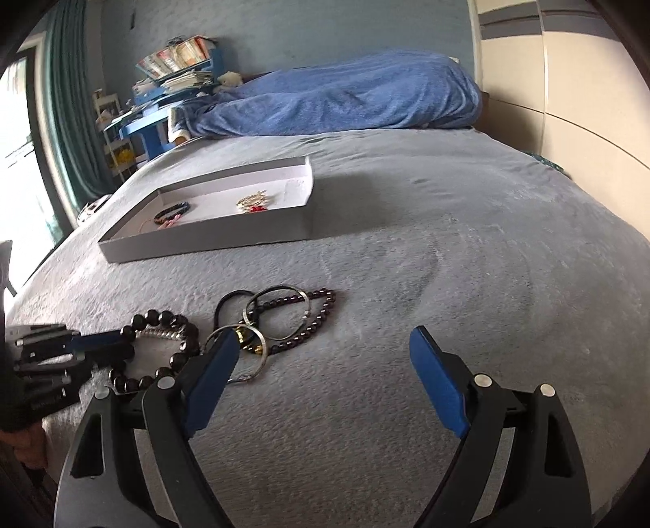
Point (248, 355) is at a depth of 0.149 meters.
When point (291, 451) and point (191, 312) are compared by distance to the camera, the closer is point (291, 451).
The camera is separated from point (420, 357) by 0.098 meters.
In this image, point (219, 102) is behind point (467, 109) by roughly 0.336 meters.
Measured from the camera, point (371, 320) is 0.164 meters away.
